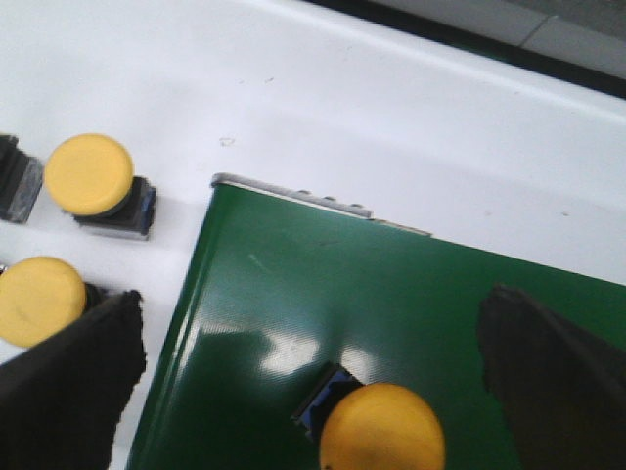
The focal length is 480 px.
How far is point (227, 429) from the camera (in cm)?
20.4
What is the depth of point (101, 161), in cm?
21.9
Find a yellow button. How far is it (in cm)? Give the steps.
Pixel: (88, 175)
Edge pixels: (58, 204), (119, 143)
Apparent size = sqrt((119 - 58)**2 + (204 - 143)**2) = 86 px
Actual size ~ 3.8 cm
Distance = focal length * actual size / apparent size = 480 * 3.8 / 86 = 21.2 cm
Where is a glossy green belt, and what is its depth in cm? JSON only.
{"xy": [298, 286], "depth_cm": 22.3}
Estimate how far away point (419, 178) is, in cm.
31.9
